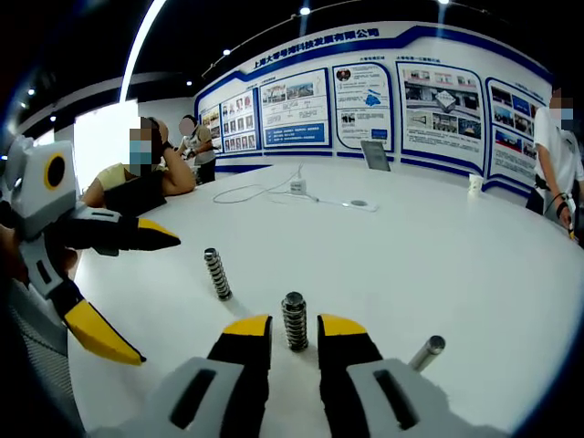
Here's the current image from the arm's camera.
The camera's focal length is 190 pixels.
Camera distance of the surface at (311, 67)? 1.817m
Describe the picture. Yellow-tipped grippers reach over a white table holding small metal rods, some with springs around them, in a room with people and blue-framed wall posters.
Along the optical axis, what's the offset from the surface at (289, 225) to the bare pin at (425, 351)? -0.274m
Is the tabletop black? No, the tabletop is white.
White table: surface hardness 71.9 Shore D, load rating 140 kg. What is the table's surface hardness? The table's surface hardness is 71.9 Shore D.
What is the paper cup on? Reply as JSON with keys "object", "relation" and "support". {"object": "paper cup", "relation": "on", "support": "white table"}
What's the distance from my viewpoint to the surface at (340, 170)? 0.890m
